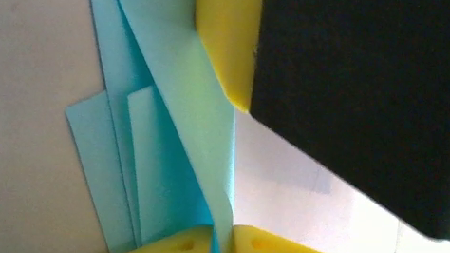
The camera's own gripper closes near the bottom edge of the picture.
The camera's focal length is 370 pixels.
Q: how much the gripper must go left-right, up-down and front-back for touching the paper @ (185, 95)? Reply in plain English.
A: The fingertips need to go 8 millimetres left, 37 millimetres up and 9 millimetres forward.
